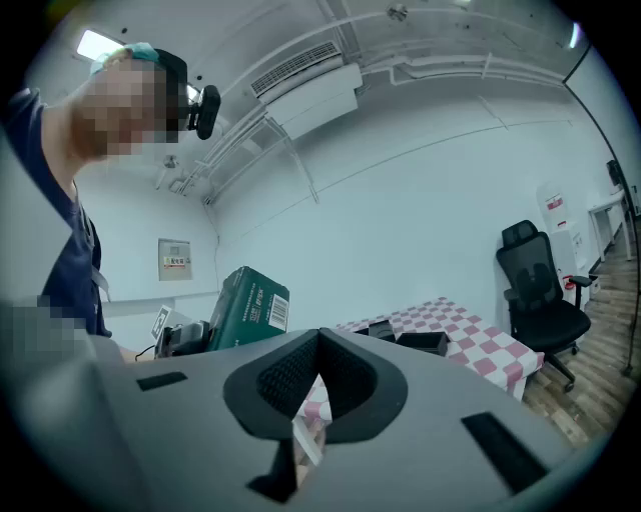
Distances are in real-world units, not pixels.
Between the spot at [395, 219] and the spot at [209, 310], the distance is 249 centimeters.
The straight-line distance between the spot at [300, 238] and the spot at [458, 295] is 160 centimeters.
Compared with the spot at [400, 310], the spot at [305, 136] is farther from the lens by 54 centimeters.
